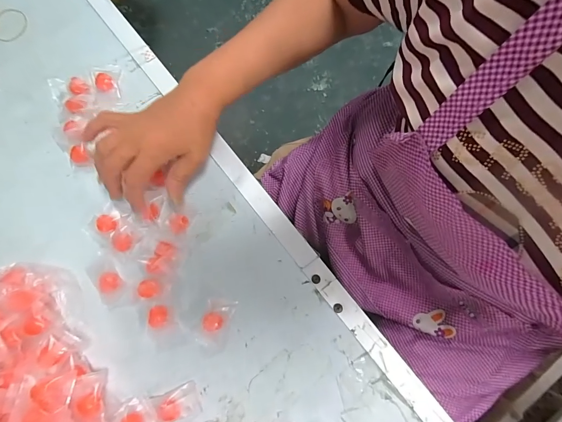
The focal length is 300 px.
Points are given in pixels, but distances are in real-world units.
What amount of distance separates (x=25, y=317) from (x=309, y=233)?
340 mm

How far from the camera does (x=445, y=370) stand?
37.2cm

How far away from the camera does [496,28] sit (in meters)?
0.182

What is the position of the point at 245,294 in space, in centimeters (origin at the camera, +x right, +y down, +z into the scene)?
(-4.0, 9.3, 33.9)

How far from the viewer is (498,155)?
0.677 ft

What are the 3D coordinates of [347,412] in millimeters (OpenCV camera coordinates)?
(69, 209, 315)

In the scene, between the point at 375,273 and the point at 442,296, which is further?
the point at 375,273

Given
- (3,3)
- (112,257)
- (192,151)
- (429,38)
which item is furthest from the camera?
(3,3)

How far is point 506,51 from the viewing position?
0.177 meters

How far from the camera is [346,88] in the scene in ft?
3.656

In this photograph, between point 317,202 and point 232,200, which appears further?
point 317,202

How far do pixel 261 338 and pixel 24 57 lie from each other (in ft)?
1.541

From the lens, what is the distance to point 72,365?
0.303m

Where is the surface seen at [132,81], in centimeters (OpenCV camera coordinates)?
(-19.0, -16.6, 38.9)

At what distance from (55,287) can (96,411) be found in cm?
13.9

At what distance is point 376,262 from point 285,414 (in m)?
0.207

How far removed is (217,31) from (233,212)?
108.1 centimetres

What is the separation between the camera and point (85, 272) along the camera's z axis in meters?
0.346

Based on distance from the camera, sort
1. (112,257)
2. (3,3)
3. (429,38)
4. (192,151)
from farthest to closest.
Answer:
(3,3)
(112,257)
(192,151)
(429,38)

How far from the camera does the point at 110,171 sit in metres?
0.299

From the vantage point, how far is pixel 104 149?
0.955ft

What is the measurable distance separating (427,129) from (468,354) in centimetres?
29.7

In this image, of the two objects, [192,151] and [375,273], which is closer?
[192,151]
